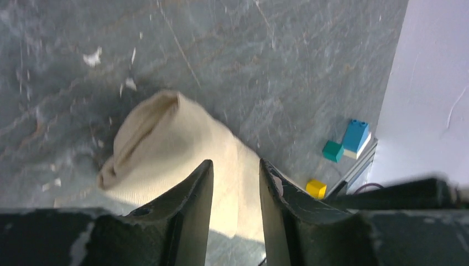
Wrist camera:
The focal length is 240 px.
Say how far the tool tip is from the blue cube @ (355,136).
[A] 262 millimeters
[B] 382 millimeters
B
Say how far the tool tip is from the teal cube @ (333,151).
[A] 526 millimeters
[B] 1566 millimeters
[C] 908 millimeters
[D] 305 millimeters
D
